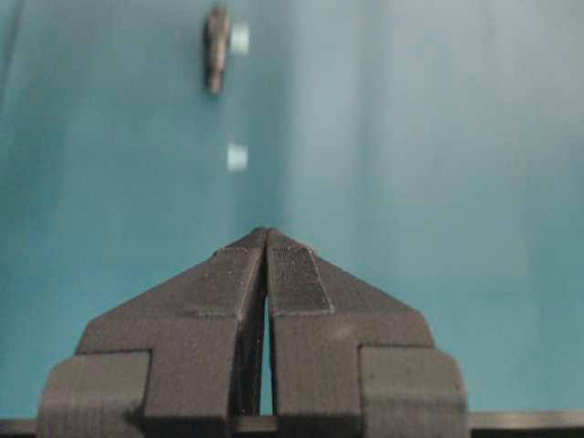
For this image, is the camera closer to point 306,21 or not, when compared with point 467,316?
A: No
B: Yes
A
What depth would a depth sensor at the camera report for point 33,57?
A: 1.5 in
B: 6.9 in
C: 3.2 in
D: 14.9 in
D
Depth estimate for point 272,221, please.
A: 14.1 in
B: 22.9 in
A
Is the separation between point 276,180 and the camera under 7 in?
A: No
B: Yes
A
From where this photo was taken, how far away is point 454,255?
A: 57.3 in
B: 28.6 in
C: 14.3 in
C
